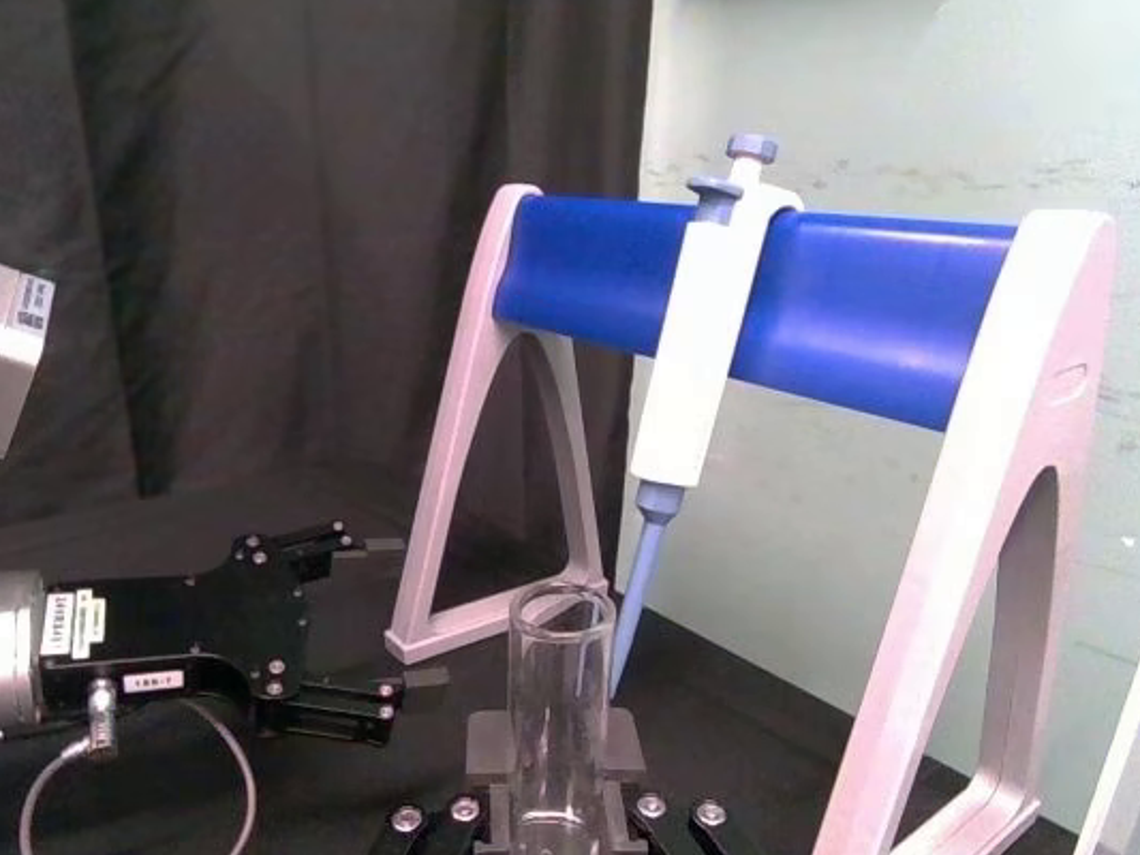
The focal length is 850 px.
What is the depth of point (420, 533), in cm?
50.9
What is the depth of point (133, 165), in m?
0.65
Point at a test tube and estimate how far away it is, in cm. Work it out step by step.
Pixel: (561, 620)
Edges: (515, 744), (604, 749)
Size in pixels = sqrt((604 - 515)^2 + (749 - 744)^2) = 89 px
Real size: about 1.5 cm
Depth = focal length * real size / size in pixels = 850 * 1.5 / 89 = 14.3 cm
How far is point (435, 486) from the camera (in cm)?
49.9
